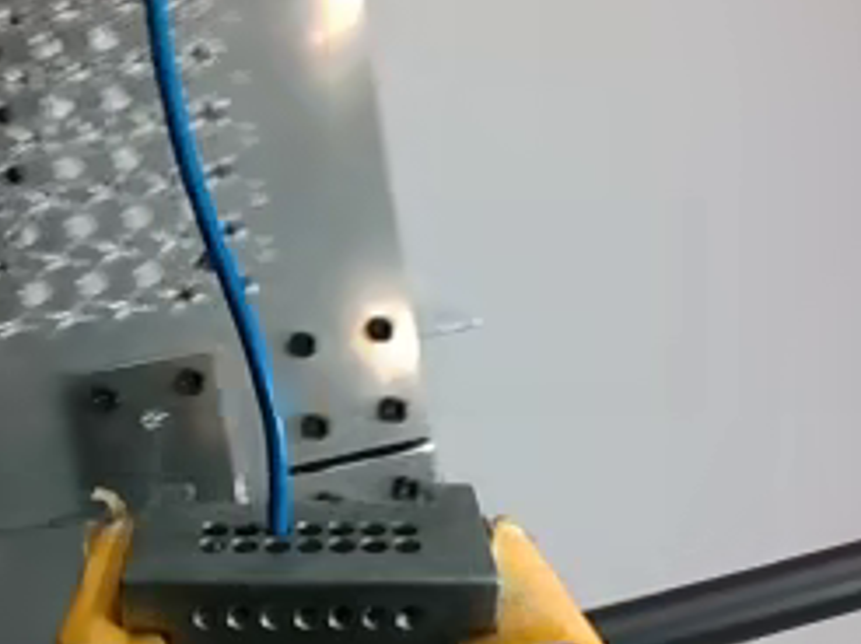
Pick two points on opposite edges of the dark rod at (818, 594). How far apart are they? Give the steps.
Actual size ≈ 2.7 cm
Edges: (808, 555), (824, 616)
Apparent size = sqrt((824 - 808)^2 + (616 - 555)^2) = 63 px
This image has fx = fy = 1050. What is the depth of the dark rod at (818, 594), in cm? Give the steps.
Depth = focal length * actual size / apparent size = 1050 * 2.7 / 63 = 45.0 cm
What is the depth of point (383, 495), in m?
0.392
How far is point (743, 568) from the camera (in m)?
0.469
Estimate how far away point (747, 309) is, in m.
0.456
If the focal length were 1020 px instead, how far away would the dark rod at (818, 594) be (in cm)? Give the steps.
Depth = focal length * actual size / apparent size = 1020 * 2.7 / 63 = 43.7 cm
